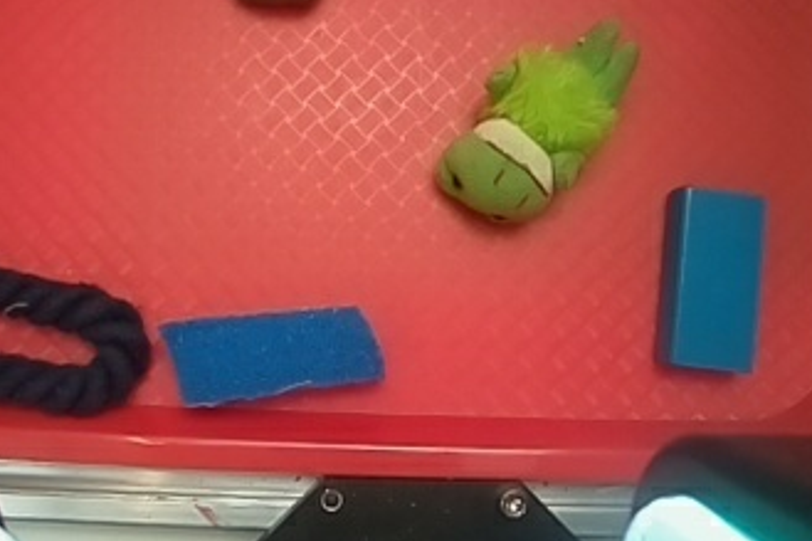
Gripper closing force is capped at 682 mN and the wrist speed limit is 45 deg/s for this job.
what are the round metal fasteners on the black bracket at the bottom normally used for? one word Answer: Fastening
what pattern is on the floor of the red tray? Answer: It has a raised woven, crosshatch-style pattern.
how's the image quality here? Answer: Slightly soft, with some glare
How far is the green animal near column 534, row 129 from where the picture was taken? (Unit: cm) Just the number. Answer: 26.4
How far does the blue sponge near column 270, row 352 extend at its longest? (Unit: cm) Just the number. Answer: 6.9
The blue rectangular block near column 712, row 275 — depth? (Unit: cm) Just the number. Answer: 27.7
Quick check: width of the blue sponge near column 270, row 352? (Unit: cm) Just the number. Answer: 2.7
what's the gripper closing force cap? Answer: The gripper closing force is capped at 682 mN.
